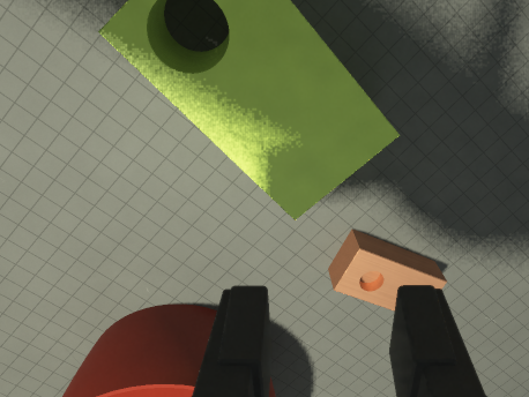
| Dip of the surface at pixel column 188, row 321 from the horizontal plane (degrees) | 81 |
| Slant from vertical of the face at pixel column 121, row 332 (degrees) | 9 |
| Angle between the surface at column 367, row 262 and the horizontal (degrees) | 0 |
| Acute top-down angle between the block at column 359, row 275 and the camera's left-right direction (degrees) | 25 |
